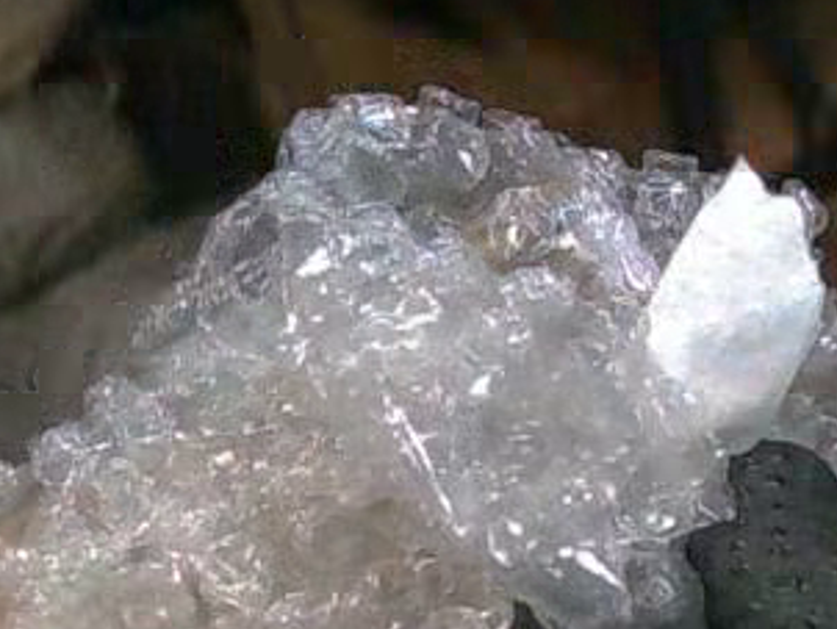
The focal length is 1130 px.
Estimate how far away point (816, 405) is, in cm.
10.7
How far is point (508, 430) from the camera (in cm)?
8.1
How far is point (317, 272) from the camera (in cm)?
9.6
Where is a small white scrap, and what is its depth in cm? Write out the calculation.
Location: (733, 314)
Edges: (690, 398), (795, 202)
Size in pixels = √((795 - 690)² + (398 - 202)²) = 222 px
Physical size ≈ 1.6 cm
Distance from the camera = focal length · physical size / size in pixels = 1130 · 1.6 / 222 = 8.1 cm
